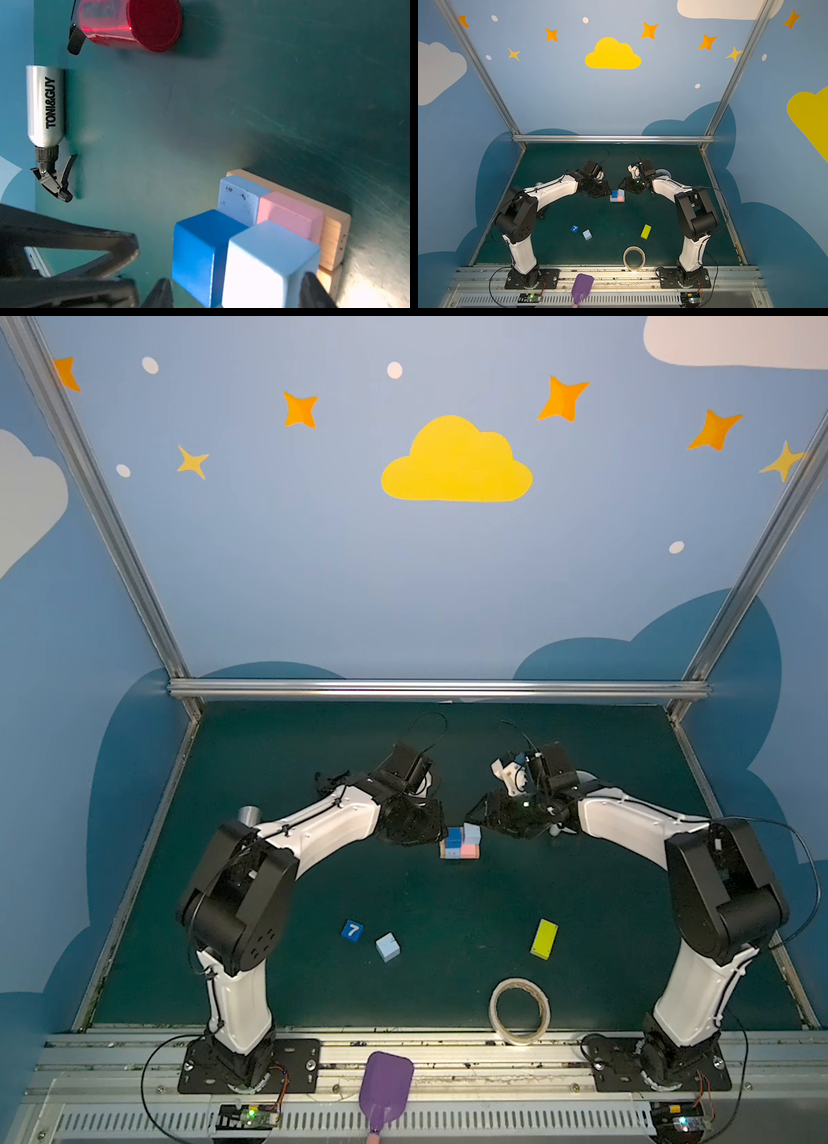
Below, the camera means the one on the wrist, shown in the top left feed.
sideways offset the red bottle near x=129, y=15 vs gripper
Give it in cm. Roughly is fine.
7 centimetres left
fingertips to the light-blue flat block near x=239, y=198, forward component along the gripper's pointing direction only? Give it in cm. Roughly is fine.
Roughly 6 centimetres
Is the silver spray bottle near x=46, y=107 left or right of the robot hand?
Left
